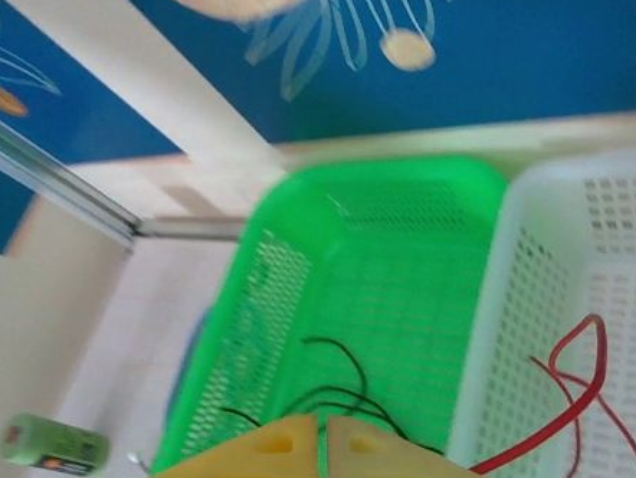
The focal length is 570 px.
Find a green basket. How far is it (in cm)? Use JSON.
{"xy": [361, 255], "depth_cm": 59.0}
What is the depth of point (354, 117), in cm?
47.3
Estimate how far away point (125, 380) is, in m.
0.70
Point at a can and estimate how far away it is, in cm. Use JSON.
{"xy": [38, 442], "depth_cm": 58.8}
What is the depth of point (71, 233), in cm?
83.0
